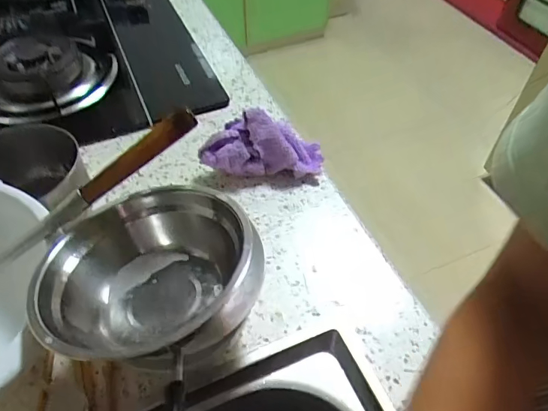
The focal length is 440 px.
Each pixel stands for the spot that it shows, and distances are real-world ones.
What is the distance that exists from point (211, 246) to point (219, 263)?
0.018 meters

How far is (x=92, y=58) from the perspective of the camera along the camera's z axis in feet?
2.396

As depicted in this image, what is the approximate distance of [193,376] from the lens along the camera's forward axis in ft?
1.368

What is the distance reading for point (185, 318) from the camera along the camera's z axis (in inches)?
14.26

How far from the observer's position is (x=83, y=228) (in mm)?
385

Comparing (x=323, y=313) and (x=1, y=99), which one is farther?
(x=1, y=99)

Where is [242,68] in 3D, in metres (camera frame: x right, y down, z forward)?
(-0.054, -0.231, 0.742)

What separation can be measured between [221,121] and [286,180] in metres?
0.150

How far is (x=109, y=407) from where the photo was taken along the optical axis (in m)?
0.401

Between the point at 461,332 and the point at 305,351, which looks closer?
the point at 461,332

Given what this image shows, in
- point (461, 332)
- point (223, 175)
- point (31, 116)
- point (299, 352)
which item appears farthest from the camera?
point (31, 116)

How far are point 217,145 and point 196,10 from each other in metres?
0.393

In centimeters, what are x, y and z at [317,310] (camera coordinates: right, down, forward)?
(4.7, 11.3, 47.4)

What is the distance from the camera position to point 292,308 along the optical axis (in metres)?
0.474

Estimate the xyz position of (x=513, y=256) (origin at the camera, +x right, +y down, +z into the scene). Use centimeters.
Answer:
(16.2, 3.4, 29.8)

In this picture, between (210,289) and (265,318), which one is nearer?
(210,289)

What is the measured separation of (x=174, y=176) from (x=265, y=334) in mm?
260

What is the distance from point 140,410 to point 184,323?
0.118 metres

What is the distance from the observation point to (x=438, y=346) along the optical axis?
317mm

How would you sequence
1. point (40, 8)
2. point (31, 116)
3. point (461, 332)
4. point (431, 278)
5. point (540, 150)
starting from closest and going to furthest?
1. point (540, 150)
2. point (461, 332)
3. point (31, 116)
4. point (40, 8)
5. point (431, 278)

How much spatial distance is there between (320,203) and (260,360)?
0.217 m

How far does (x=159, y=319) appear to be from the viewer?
1.203ft

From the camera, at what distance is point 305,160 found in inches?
23.09
